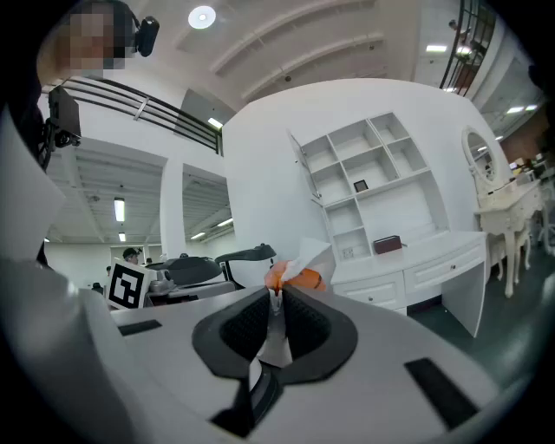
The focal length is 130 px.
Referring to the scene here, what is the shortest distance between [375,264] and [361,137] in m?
1.227

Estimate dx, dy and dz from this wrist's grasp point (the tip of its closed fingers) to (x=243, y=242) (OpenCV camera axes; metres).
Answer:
(-0.516, 0.255, 1.733)

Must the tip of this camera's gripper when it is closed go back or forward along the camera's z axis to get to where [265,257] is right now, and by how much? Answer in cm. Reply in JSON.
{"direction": "forward", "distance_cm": 104.9}

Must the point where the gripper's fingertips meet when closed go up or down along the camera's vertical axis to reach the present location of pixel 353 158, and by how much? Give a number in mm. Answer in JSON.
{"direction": "up", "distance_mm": 588}

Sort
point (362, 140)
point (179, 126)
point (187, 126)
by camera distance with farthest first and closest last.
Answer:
point (187, 126)
point (179, 126)
point (362, 140)

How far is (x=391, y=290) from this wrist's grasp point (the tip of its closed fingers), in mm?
759

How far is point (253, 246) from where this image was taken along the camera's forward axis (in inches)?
68.20

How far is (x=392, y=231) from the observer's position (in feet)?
3.114

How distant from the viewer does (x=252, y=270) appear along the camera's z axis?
1012mm

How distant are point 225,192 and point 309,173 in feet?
8.251

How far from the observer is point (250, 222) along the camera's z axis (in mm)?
1789

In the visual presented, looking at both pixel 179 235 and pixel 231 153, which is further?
pixel 231 153

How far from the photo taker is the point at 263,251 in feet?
3.850

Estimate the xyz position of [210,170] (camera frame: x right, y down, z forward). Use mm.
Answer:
(-1100, -808, 1867)

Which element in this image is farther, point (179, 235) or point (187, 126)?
point (187, 126)

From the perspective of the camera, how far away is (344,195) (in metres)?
1.195

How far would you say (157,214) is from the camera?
8.223 feet

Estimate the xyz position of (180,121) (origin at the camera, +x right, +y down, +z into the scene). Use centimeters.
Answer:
(-184.4, -185.9, 174.4)

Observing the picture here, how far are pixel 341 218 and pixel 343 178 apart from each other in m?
0.410

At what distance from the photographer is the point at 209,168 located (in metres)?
1.862

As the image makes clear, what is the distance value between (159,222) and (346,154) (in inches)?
174.00

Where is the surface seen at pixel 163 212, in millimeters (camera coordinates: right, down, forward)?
(-1290, -101, 1175)

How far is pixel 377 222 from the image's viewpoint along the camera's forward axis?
102.2 centimetres

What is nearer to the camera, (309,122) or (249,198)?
(309,122)

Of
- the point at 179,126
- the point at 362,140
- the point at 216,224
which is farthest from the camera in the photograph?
the point at 216,224

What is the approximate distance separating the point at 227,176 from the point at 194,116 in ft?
6.313

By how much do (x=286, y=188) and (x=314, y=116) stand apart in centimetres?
99.7
